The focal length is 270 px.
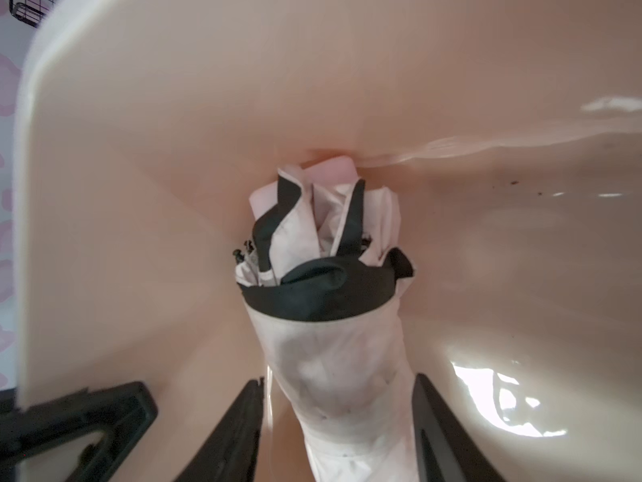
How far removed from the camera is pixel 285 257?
0.104 m

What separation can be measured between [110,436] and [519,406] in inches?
6.83

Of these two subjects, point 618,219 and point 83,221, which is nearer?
point 83,221

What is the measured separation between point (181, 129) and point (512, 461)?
0.678 feet

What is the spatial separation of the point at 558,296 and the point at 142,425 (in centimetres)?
17.6

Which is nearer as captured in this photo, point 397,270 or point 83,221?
point 83,221

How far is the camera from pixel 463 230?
5.85 inches

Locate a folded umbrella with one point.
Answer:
[336, 354]

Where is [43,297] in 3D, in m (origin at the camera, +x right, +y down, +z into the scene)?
(-0.076, 0.014, 0.073)

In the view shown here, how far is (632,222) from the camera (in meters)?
0.114

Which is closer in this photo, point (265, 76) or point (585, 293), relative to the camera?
point (265, 76)

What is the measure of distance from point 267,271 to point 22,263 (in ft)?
0.224

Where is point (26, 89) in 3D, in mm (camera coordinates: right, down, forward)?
(-79, -38, 72)

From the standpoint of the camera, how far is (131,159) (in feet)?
0.298

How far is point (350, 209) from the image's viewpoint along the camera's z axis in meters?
0.101

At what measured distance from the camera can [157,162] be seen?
0.314ft

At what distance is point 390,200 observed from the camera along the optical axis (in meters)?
0.107

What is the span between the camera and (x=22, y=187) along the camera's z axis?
0.074 meters
